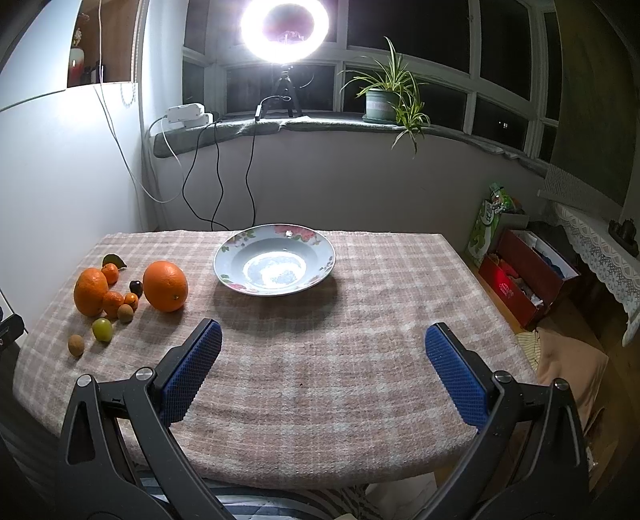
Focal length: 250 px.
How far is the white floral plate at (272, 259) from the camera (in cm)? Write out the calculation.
True span ≈ 17.6 cm
Opposite edges: (213, 262), (335, 257)
Span in the image = √((335 − 213)² + (262 − 257)²) = 122 px
Distance from the camera = focal length × true span / span in the image = 250 × 17.6 / 122 = 36.1 cm
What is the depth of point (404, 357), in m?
0.246
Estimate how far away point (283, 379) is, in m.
0.223
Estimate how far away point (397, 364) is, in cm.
24.0
